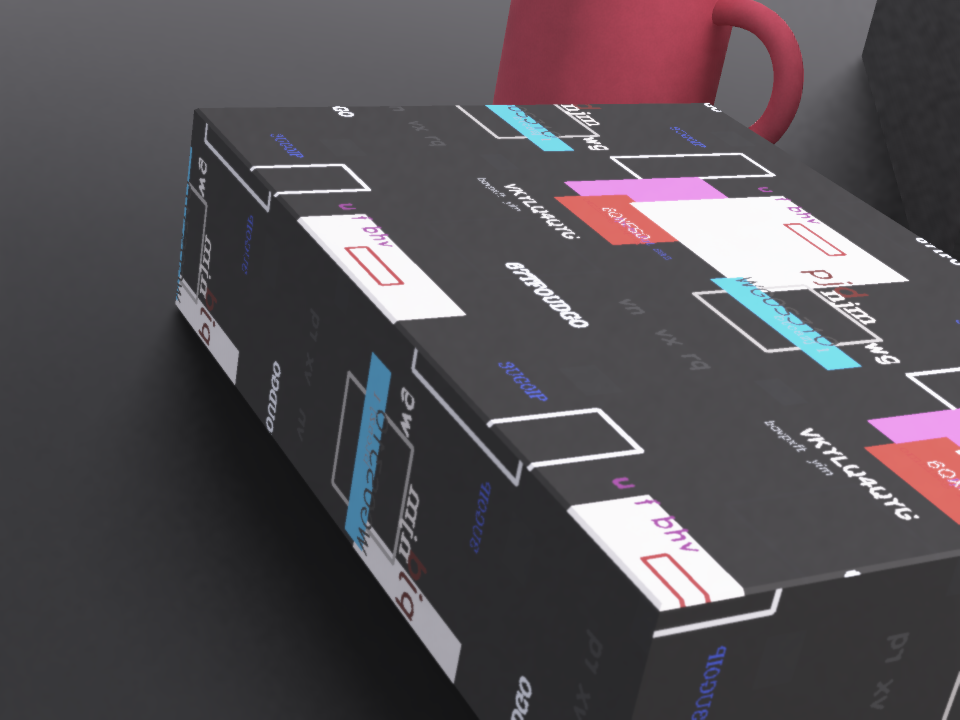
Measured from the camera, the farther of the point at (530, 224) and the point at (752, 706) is the point at (530, 224).
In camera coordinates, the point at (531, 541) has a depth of 12 in.
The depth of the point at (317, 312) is 15 in.
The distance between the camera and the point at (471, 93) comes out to 26 in.
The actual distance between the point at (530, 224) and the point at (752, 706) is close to 6 in.
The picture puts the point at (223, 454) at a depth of 16 in.
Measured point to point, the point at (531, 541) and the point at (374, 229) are 4 in apart.
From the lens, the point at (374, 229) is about 15 in away.
